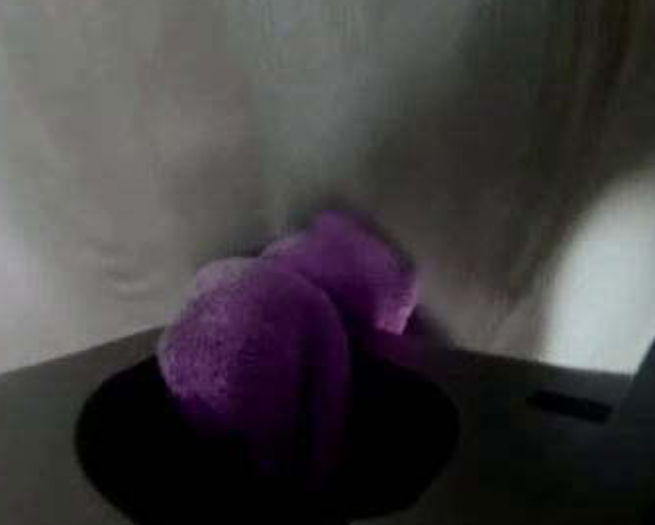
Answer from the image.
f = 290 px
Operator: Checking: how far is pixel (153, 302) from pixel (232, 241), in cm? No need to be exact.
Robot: 4
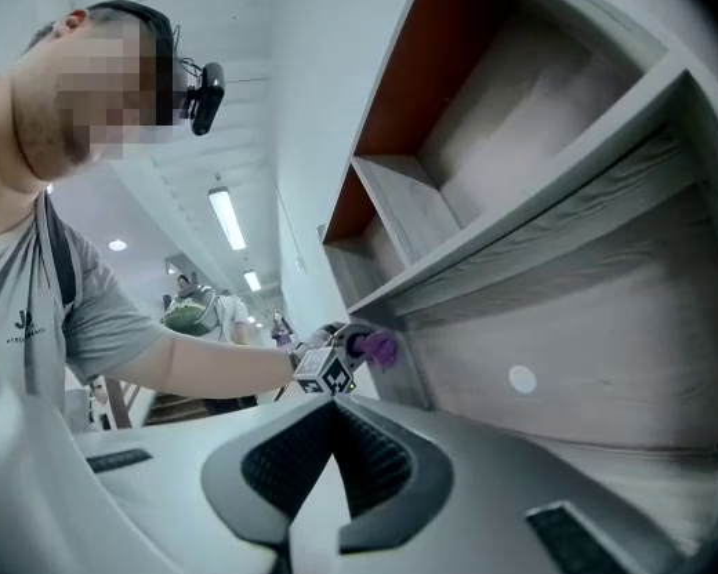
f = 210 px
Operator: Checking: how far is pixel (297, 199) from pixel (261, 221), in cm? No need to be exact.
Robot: 169
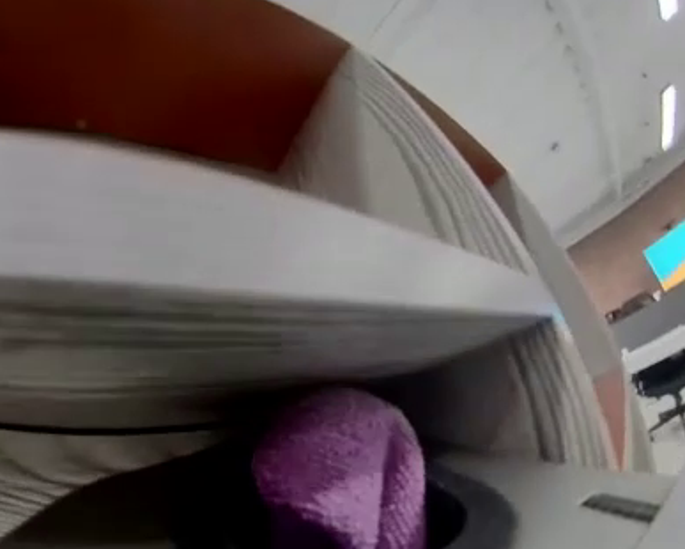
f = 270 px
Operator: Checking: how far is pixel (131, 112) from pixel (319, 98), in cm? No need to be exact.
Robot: 15
